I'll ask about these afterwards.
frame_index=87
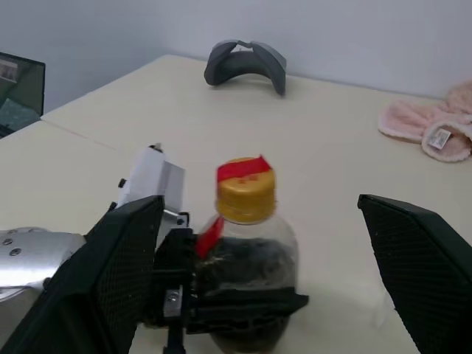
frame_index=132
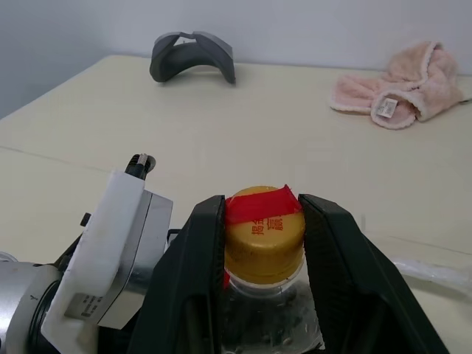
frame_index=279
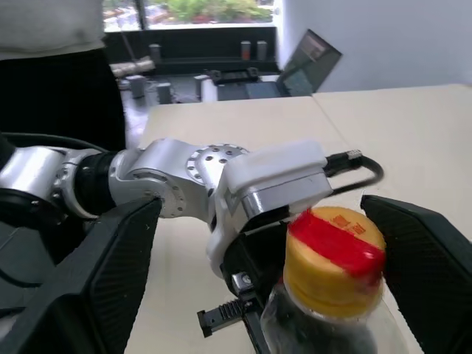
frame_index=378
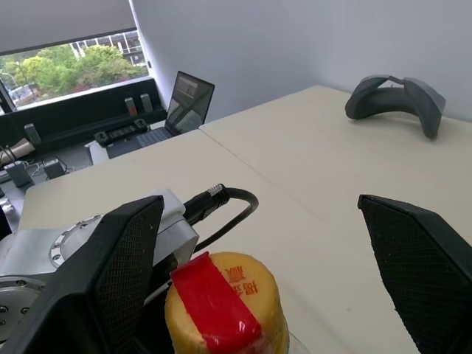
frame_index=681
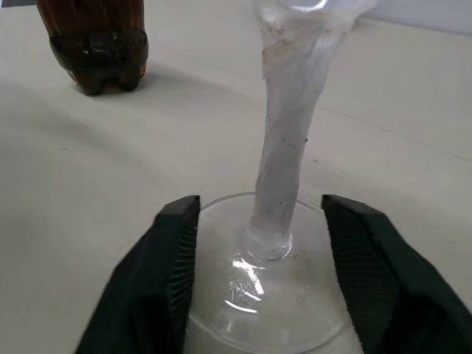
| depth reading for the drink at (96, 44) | 205 millimetres |
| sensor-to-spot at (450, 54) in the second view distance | 486 millimetres |
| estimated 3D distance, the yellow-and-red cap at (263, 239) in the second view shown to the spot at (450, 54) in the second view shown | 580 millimetres |
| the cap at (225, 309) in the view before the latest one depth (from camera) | 96 millimetres |
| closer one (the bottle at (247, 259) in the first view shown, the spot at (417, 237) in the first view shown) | the spot at (417, 237) in the first view shown |
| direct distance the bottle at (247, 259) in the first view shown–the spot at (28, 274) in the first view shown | 112 millimetres |
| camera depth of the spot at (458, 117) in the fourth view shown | 543 millimetres |
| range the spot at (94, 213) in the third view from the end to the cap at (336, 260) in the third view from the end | 236 millimetres |
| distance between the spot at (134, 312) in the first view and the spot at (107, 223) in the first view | 24 millimetres |
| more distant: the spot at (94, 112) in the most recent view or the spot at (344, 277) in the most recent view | the spot at (94, 112) in the most recent view |
